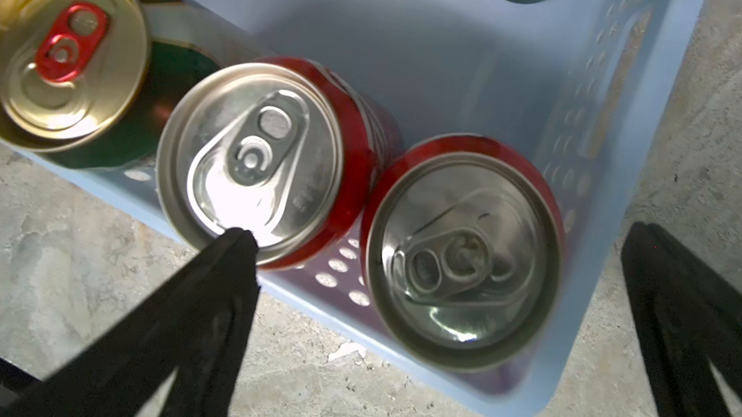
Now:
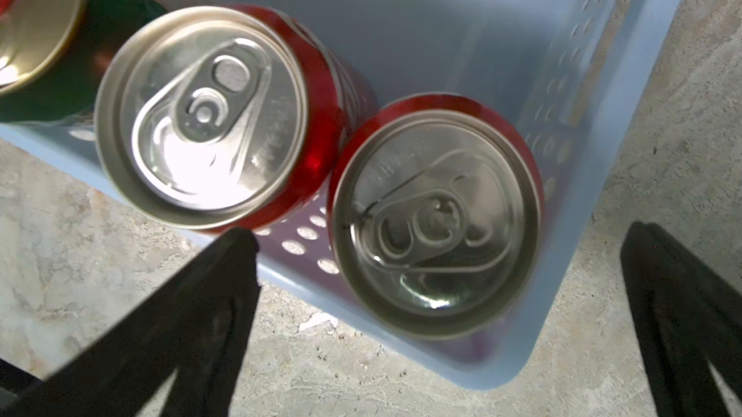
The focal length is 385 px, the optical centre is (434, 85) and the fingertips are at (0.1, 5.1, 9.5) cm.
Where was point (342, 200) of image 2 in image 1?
[375, 237]
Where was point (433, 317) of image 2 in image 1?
[461, 349]
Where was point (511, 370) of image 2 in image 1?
[538, 403]
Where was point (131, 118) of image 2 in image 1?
[186, 164]
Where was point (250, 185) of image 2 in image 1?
[291, 224]
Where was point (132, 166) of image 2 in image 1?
[187, 208]
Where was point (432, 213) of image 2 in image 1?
[459, 249]
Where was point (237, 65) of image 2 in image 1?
[280, 115]
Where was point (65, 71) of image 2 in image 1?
[130, 123]
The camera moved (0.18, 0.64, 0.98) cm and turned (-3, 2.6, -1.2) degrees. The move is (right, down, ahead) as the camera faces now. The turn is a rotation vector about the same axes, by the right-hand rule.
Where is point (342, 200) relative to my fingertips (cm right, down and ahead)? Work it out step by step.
Same point in image 1: (375, 237)
Lens distortion: small, but non-square pixels can throw off triangulation
Depth ~ 10.8 cm
Right of the camera ~ -2.6 cm
Down from the camera ~ 3.0 cm
Offset = (right, down, depth) - fingertips = (-2.6, 3.0, 10.8) - (0.1, 5.1, 9.5) = (-2.7, -2.1, 1.3) cm
Between the fingers? no
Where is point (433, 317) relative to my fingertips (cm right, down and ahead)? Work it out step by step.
Same point in image 1: (461, 349)
Lens distortion: small
With the camera's turn undone = (461, 349) rotated by (3, -2.6, 1.2) degrees = (438, 320)
Disparity in x = 438 - 433 = 5 px, too small to triangulate
Depth ~ 10.7 cm
Right of the camera ~ 0.0 cm
Down from the camera ~ 6.0 cm
Offset = (right, down, depth) - fingertips = (0.0, 6.0, 10.7) - (0.1, 5.1, 9.5) = (-0.1, 0.9, 1.2) cm
Between the fingers? maybe
